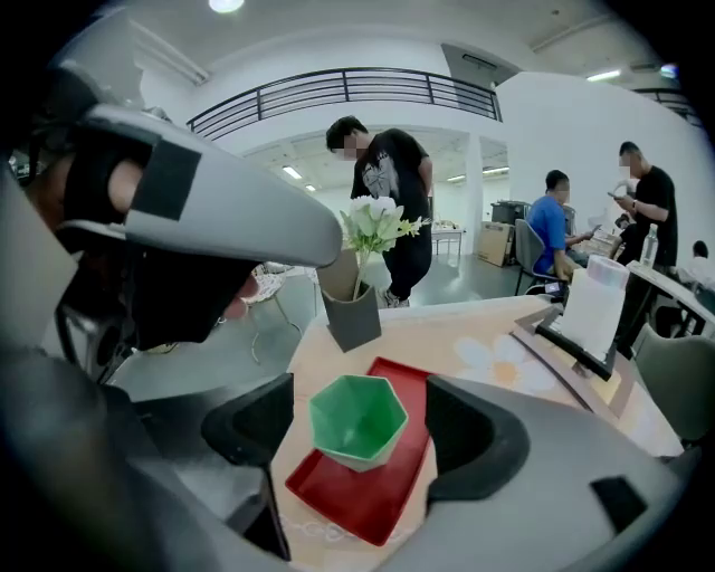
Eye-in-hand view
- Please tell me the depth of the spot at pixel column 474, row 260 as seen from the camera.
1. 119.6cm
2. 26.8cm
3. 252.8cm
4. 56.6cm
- 3
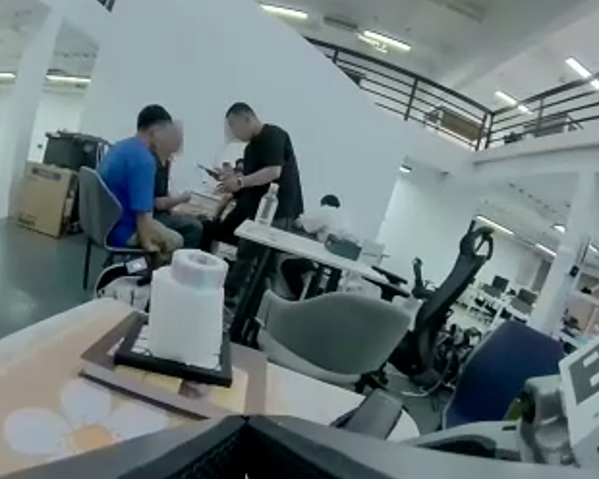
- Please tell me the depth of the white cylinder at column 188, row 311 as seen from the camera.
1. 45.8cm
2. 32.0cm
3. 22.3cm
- 2
